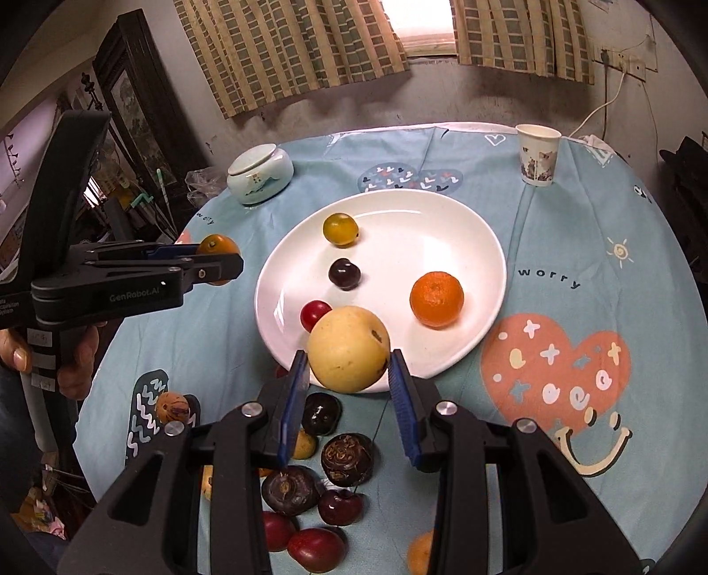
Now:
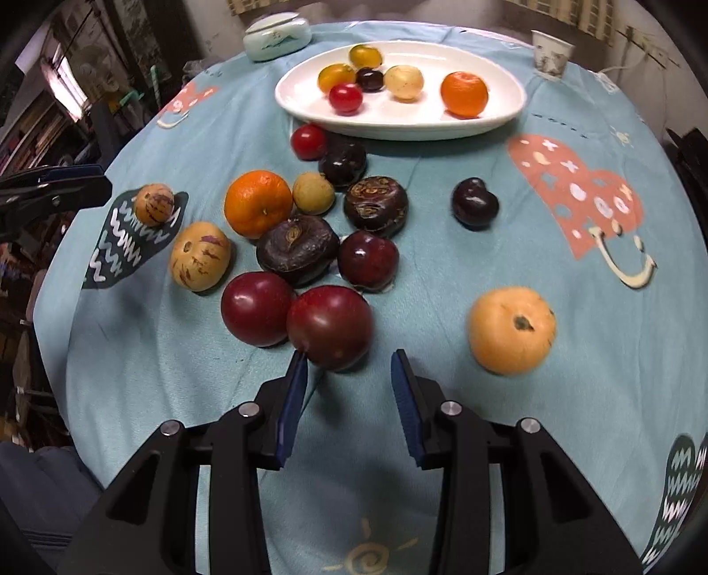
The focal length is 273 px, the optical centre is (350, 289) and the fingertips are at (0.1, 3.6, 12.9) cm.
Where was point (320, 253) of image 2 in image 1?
[305, 506]
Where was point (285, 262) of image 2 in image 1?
[282, 507]
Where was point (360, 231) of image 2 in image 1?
[333, 490]
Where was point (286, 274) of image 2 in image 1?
[284, 515]
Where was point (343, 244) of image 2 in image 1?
[321, 497]
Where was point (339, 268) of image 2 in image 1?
[319, 512]
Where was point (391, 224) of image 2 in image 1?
[356, 483]
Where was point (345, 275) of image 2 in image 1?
[323, 518]
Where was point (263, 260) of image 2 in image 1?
[267, 498]
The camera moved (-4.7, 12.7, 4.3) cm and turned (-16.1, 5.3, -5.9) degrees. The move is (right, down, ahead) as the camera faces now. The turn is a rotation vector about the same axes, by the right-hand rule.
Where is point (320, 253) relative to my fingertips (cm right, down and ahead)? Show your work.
Same point in image 1: (305, 506)
Lens distortion: too large to triangulate
Estimated depth ≈ 14.1 cm
Right of the camera = (x - centre x) × depth / focal length = (320 - 350) × 14.1 / 273 = -1.5 cm
Down from the camera = (y - centre y) × depth / focal length = (253 - 289) × 14.1 / 273 = -1.9 cm
Offset = (right, down, depth) - fingertips = (-1.5, -1.9, 14.1) - (0.1, 3.6, 12.9) = (-1.6, -5.5, 1.2) cm
Would the fingertips close on that exact spot? no
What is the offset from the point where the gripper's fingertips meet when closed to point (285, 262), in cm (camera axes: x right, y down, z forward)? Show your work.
Same point in image 1: (282, 507)
Lens distortion: too large to triangulate
Estimated depth ≈ 14.2 cm
Right of the camera = (x - centre x) × depth / focal length = (285 - 350) × 14.2 / 273 = -3.4 cm
Down from the camera = (y - centre y) × depth / focal length = (262 - 289) × 14.2 / 273 = -1.4 cm
Offset = (right, down, depth) - fingertips = (-3.4, -1.4, 14.2) - (0.1, 3.6, 12.9) = (-3.5, -5.0, 1.3) cm
Would the fingertips close on that exact spot? no
